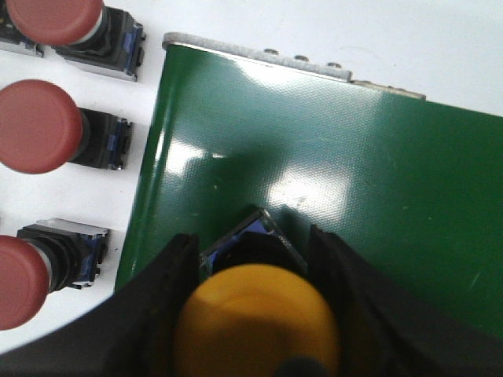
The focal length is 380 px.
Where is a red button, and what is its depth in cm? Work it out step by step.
Pixel: (41, 118)
Endpoints: (41, 81), (41, 172)
Apparent size = 172 - 81 = 91 px
Real size ≈ 3.6 cm
Depth = focal length × real size / apparent size = 380 × 3.6 / 91 = 15.0 cm
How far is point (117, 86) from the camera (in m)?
0.228
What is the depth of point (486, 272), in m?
0.162
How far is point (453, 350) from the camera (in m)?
0.062
